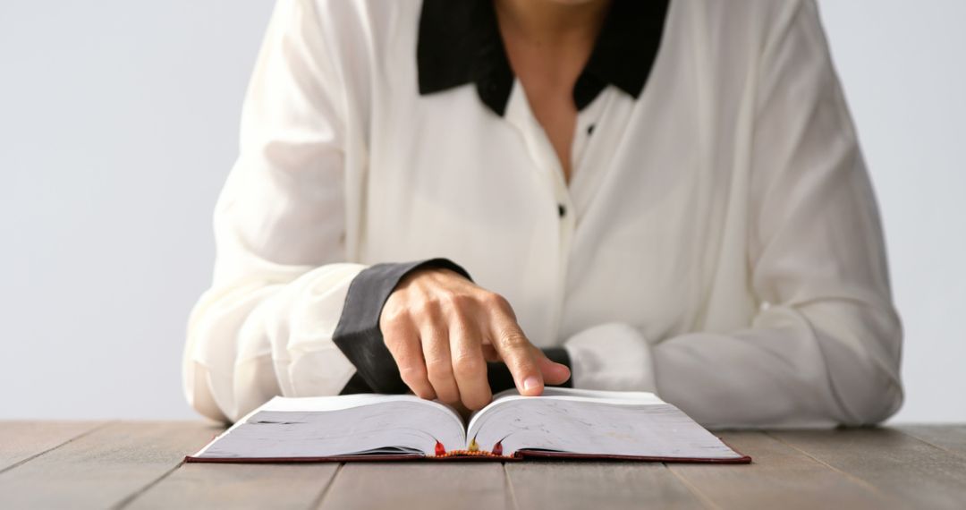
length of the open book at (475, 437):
31.0 centimetres
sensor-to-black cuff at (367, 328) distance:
102.4 centimetres
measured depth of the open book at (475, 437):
90.5 centimetres
